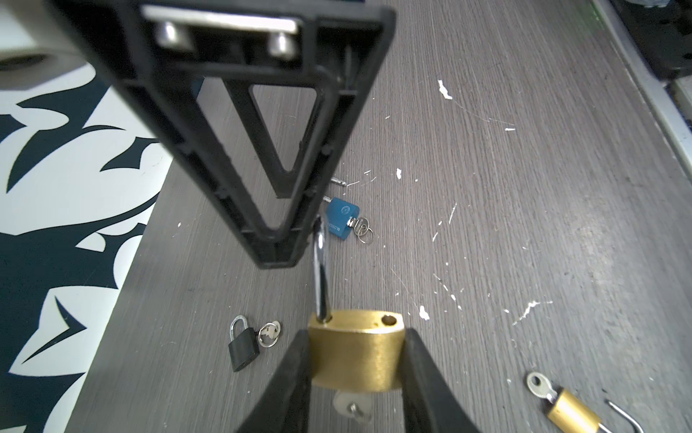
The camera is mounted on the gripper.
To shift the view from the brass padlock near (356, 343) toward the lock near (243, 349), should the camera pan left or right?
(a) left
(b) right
(a) left

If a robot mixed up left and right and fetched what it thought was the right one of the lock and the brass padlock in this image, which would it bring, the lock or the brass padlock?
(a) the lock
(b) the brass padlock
(a) the lock

